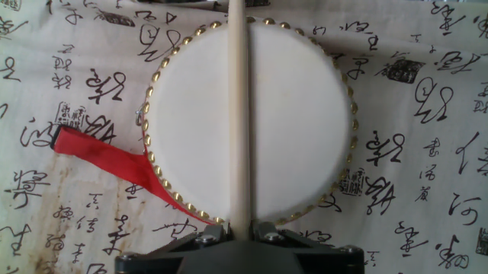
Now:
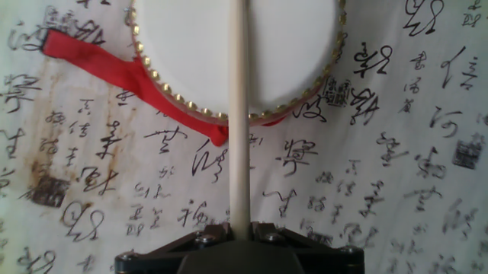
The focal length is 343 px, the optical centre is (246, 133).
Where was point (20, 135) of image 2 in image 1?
[26, 231]
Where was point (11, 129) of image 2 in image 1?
[18, 225]
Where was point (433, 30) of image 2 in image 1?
[445, 116]
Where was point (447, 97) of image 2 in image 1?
[465, 183]
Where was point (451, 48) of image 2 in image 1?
[464, 134]
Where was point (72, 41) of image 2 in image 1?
[83, 139]
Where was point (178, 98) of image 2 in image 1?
[190, 210]
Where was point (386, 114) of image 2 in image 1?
[403, 203]
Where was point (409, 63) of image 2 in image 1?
[423, 150]
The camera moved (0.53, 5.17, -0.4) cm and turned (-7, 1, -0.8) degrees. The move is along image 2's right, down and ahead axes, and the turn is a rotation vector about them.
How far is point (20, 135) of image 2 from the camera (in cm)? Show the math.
In image 1: (26, 231)
Lens distortion: small
Corrected for the turn = (26, 231) rotated by (7, -1, 0.8) degrees = (22, 185)
Shift in y = 185 − 135 = 50 px
Pixels from centre = 185 − 133 = 52 px
Depth = (focal length × move down − pixels from centre × move ahead) / shift = (343 × 5.17 − 52 × (-0.4)) / 50 = (1773.31 − (-20.8)) / 50 = 1794.11 / 50 = 35.9 cm
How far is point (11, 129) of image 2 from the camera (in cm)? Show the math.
In image 1: (18, 225)
Lens distortion: small
Corrected for the turn = (18, 225) rotated by (7, -1, 0.8) degrees = (14, 179)
Shift in y = 179 − 129 = 50 px
Pixels from centre = 179 − 133 = 46 px
Depth = (focal length × move down − pixels from centre × move ahead) / shift = (343 × 5.17 − 46 × (-0.4)) / 50 = (1773.31 − (-18.4)) / 50 = 1791.71 / 50 = 35.8 cm
